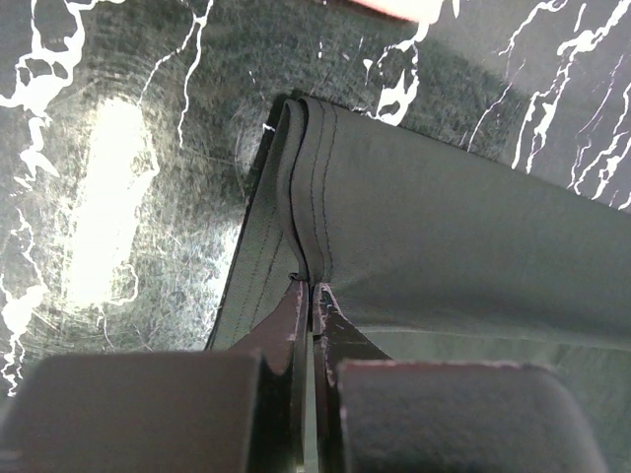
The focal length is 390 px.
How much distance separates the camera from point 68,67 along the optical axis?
14.0 cm

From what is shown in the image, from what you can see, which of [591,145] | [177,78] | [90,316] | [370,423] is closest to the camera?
[370,423]

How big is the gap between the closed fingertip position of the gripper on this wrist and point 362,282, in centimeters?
6.5

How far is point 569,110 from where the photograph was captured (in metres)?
0.208

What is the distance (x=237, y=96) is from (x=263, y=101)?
11mm

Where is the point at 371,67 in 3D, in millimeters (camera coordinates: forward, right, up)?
(170, 24, 77)

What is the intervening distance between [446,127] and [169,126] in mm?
131

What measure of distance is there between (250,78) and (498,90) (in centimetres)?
12.3

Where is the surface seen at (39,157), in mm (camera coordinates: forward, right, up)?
(149, -109, 33)

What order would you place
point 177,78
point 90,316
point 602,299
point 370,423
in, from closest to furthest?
point 370,423, point 177,78, point 90,316, point 602,299

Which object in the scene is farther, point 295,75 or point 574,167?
point 574,167

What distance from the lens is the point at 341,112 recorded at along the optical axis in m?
0.172

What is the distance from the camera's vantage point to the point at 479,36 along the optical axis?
0.582 ft

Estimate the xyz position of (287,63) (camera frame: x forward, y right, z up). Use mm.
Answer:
(160, -12, 74)

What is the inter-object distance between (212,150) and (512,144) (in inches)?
6.18

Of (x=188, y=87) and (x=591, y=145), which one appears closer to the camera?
(x=188, y=87)

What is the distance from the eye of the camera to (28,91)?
0.457ft

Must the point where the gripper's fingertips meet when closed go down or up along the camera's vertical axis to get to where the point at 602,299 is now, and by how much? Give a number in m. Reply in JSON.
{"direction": "down", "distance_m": 0.024}

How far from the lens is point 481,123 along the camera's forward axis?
19.6 cm

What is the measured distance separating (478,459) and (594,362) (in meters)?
0.379

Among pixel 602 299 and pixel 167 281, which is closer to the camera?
pixel 167 281

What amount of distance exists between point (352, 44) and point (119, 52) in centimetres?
9.2

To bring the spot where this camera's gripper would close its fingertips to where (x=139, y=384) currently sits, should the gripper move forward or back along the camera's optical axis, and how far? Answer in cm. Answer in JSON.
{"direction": "back", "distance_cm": 11.7}

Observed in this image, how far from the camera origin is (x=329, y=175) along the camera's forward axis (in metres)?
0.179

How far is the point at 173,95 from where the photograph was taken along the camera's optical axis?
153 mm

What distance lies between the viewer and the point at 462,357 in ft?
0.876

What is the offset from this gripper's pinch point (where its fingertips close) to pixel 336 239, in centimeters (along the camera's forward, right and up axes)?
(4.3, 1.2, 1.9)
